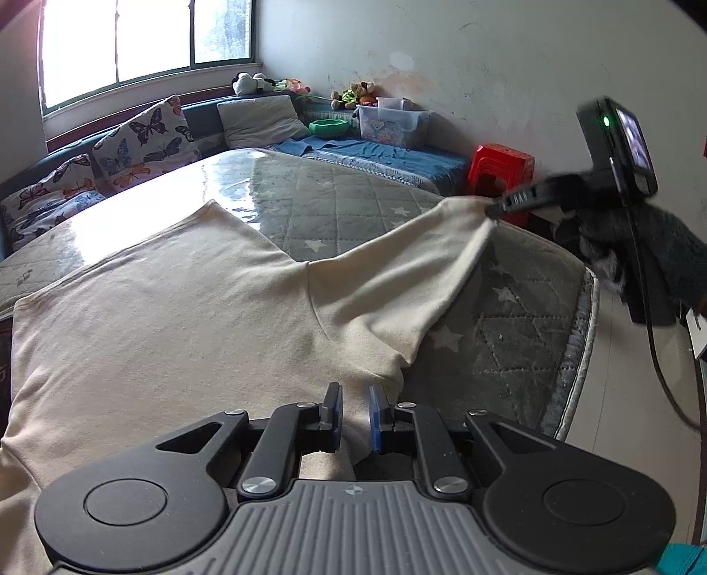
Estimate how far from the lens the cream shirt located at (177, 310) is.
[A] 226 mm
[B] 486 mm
A
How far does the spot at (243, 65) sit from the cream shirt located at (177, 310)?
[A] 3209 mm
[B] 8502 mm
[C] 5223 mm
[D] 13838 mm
A
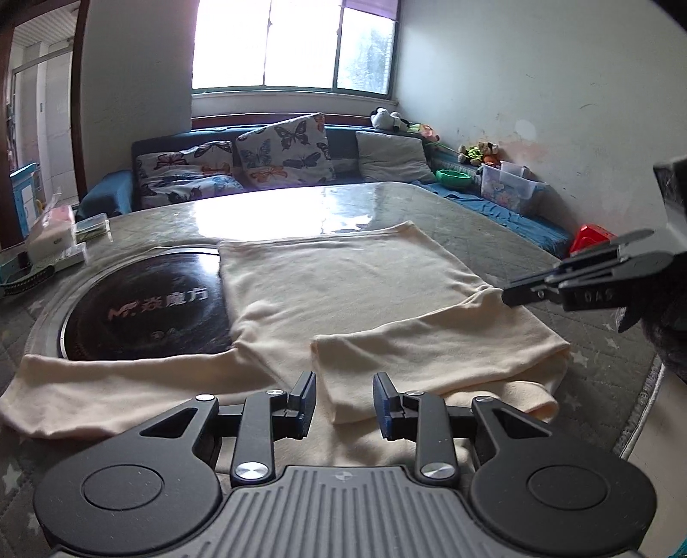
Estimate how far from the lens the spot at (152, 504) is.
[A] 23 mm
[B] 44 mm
B
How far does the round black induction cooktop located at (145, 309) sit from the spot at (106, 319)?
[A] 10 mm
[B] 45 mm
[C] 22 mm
B
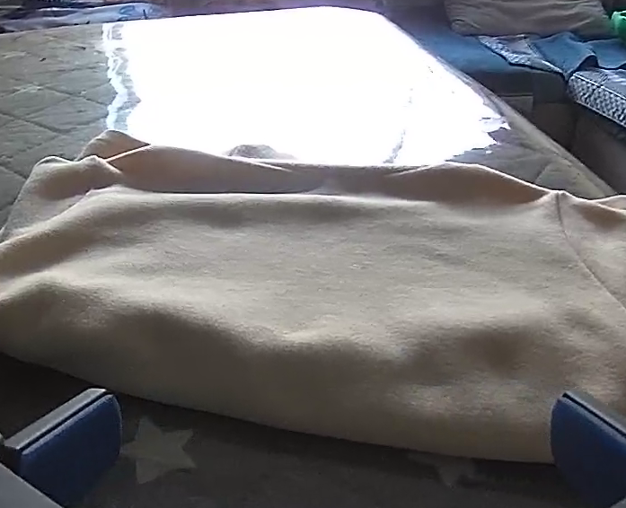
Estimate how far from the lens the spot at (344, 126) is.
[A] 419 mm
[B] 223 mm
A
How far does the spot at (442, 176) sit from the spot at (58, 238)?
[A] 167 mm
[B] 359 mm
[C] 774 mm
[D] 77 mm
A
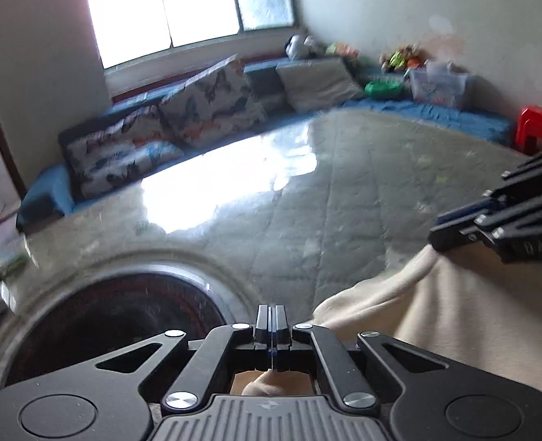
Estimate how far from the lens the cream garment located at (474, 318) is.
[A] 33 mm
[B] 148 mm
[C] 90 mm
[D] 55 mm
B
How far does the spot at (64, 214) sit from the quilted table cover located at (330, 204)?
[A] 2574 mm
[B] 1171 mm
B
